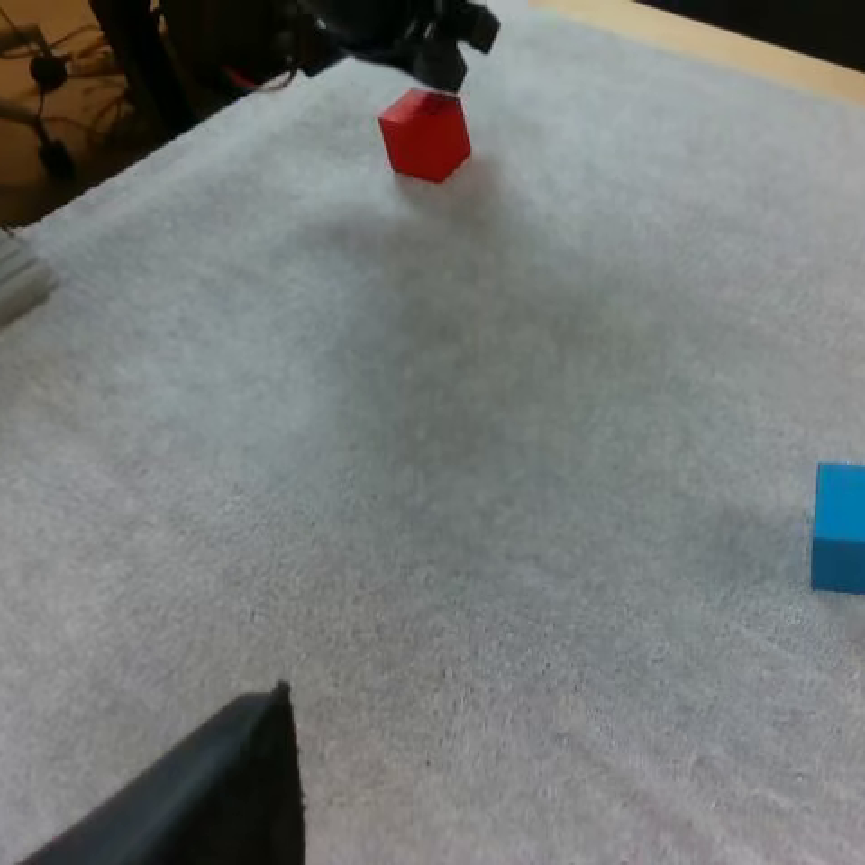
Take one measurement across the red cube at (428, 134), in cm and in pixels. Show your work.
True size ≈ 5.2 cm
Endpoints: (387, 145), (465, 125)
Size in the image = √((465 − 387)² + (145 − 125)²) = 81 px
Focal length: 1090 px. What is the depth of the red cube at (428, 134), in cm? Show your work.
Depth = focal length × true size ÷ size in the image = 1090 × 5.2 ÷ 81 = 70.0 cm
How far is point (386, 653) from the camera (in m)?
0.482
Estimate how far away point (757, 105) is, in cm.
72.7
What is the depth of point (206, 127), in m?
0.785
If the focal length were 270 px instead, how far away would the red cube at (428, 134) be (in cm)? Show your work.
Depth = focal length × true size ÷ size in the image = 270 × 5.2 ÷ 81 = 17.3 cm
